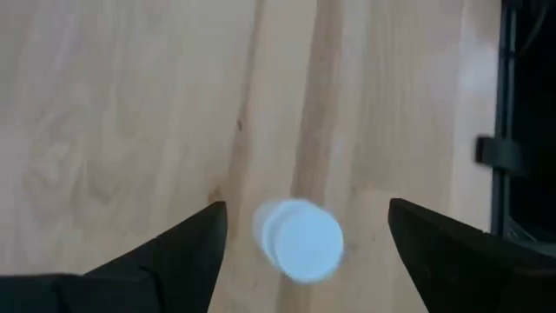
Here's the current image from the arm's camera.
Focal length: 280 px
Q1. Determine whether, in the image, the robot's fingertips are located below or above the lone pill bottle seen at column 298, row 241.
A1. above

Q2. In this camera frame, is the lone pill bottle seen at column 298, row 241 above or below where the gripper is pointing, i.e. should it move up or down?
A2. down

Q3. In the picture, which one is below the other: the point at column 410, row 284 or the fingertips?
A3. the point at column 410, row 284

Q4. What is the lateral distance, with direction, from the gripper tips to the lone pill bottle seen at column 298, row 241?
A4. left 0.1 cm

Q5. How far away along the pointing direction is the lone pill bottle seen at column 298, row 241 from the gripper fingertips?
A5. 2.5 cm

